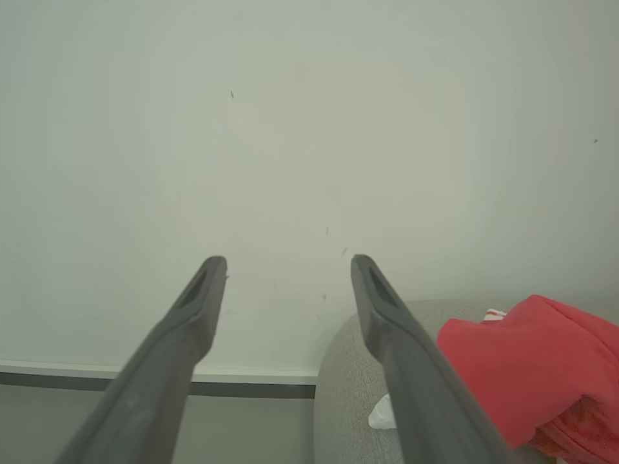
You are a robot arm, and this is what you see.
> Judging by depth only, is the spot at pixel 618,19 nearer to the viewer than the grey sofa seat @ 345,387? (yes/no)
No.
